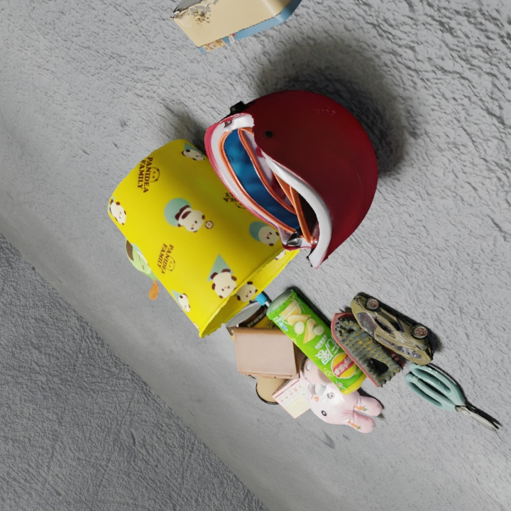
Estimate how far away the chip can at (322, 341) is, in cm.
122.4
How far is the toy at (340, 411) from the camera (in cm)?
135.5
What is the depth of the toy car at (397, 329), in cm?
103.6
